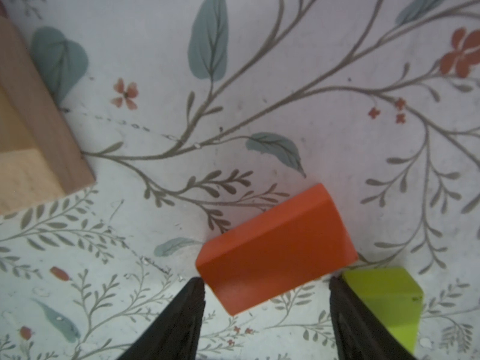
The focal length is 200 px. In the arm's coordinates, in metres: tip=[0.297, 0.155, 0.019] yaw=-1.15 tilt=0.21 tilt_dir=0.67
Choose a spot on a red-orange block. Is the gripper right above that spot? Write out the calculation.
Red-orange block: at (292, 244)
Where the gripper would land: (265, 290)
Error right in the picture ≈ 0.011 m
Error up in the picture ≈ 0.029 m
Picture right, in the arm's axes = (cos(yaw), sin(yaw)) = (cos(-1.15), sin(-1.15)) = (0.408, -0.913)
Picture up, in the arm's axes = (-sin(yaw), cos(yaw)) = (0.913, 0.408)
Move = error right × picture right + error up × picture up = 0.011 × (0.408, -0.913) + 0.029 × (0.913, 0.408) = (0.031, 0.002) m
Goal = tip + move = (0.297, 0.155) + (0.031, 0.002) = (0.328, 0.157) m
Distance to move = √(0.031² + 0.002²) = 0.031 m
Lined up (within 0.02 m)? 0.031 ≥ 0.02, so no
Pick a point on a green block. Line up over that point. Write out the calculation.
Green block: at (388, 289)
Where the gripper would land: (265, 290)
Error right in the picture ≈ 0.054 m
Error up in the picture ≈ 0.004 m
Picture right, in the arm's axes = (cos(yaw), sin(yaw)) = (cos(-1.15), sin(-1.15)) = (0.408, -0.913)
Picture up, in the arm's axes = (-sin(yaw), cos(yaw)) = (0.913, 0.408)
Move = error right × picture right + error up × picture up = 0.054 × (0.408, -0.913) + 0.004 × (0.913, 0.408) = (0.026, -0.048) m
Goal = tip + move = (0.297, 0.155) + (0.026, -0.048) = (0.323, 0.107) m
Distance to move = √(0.026² + (-0.048)²) = 0.055 m
Lined up before moving (within 0.02 m)? 0.055 ≥ 0.02, so no
